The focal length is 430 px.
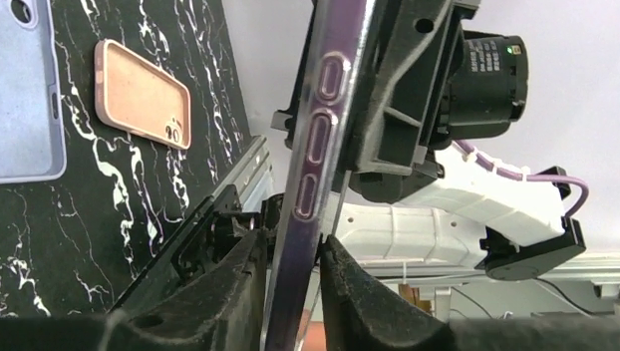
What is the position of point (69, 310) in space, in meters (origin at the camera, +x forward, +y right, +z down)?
(0.313, -0.181, 0.101)

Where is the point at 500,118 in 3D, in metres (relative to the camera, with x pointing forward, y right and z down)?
(0.290, 0.127, -0.038)

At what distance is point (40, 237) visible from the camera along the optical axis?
0.294 metres

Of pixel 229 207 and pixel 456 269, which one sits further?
pixel 456 269

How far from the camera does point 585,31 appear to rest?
2.115 ft

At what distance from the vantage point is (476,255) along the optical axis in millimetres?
493

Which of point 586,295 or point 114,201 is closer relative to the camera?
point 114,201

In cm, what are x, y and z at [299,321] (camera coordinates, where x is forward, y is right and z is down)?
(11.9, -0.3, 4.1)

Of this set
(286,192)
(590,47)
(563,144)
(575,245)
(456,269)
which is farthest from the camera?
(456,269)

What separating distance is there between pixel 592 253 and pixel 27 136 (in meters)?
0.883

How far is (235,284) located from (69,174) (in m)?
0.289

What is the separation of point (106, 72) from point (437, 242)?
0.383 metres

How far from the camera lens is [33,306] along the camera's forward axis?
283mm

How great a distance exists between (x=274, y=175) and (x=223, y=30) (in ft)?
0.957

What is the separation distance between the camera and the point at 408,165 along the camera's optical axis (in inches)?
7.96

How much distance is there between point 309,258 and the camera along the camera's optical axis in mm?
111

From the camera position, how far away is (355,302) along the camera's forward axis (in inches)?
3.29

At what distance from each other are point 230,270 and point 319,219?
2.5 cm

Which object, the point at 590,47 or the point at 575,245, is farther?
the point at 590,47

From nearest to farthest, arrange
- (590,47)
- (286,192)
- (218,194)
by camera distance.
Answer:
(286,192) → (218,194) → (590,47)

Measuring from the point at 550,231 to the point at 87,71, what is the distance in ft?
1.498

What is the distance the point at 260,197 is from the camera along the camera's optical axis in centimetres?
76.4

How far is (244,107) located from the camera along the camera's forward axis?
28.77 inches
